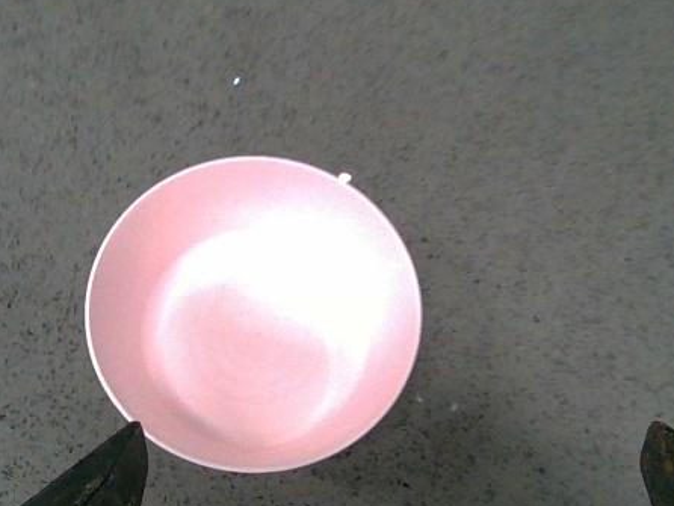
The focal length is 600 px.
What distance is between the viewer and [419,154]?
0.309 metres

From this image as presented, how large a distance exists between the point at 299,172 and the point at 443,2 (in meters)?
0.173

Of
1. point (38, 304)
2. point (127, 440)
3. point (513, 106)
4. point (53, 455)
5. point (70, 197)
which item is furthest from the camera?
point (513, 106)

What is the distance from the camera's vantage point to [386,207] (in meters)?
0.294

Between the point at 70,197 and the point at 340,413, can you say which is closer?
the point at 340,413

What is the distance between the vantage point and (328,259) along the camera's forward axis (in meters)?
0.265

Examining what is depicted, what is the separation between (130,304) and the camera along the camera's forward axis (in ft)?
0.760

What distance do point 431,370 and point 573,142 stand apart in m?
0.153

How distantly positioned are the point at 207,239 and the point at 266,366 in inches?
2.37

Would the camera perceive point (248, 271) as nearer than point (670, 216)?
Yes

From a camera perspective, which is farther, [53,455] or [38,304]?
[38,304]

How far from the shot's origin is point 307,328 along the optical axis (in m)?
0.262

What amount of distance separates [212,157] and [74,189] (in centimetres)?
6.4

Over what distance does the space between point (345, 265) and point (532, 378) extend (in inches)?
3.90

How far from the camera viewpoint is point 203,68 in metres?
0.312

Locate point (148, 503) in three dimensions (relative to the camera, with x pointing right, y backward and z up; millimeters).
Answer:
(-73, -225, -97)

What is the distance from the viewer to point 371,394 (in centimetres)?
22.5

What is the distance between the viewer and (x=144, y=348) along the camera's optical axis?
0.238 m

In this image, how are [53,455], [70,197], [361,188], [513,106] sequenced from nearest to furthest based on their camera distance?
[53,455], [70,197], [361,188], [513,106]

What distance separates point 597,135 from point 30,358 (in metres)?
0.300

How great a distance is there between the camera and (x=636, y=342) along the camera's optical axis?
0.282 meters

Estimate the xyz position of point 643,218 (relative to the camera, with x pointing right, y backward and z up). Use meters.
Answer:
(0.158, -0.313, 0.018)

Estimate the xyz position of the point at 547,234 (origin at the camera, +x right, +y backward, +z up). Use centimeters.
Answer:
(10.4, -30.0, 0.9)
